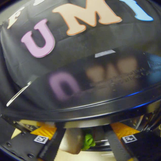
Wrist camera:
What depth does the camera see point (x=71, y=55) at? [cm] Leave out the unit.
51.7
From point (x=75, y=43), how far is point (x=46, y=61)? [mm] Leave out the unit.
266
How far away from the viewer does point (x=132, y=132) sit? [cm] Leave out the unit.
5.9
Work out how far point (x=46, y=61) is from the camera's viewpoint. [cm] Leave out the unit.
56.8
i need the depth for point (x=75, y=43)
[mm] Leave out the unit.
469
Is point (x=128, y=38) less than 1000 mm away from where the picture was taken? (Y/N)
Y
